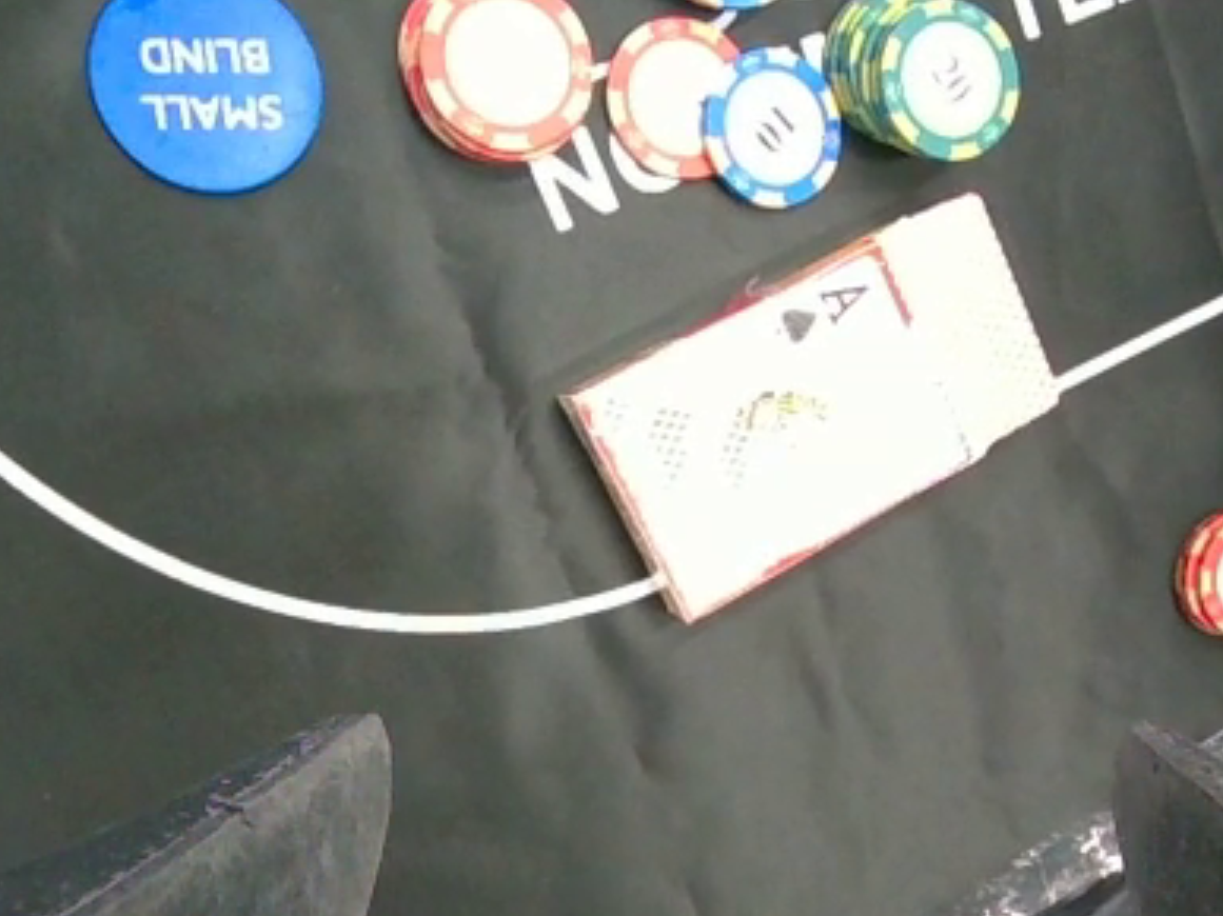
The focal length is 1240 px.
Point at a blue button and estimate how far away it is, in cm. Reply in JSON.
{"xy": [206, 77], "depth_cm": 28.0}
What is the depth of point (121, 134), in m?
0.277
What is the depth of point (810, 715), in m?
0.359
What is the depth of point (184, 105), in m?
0.279
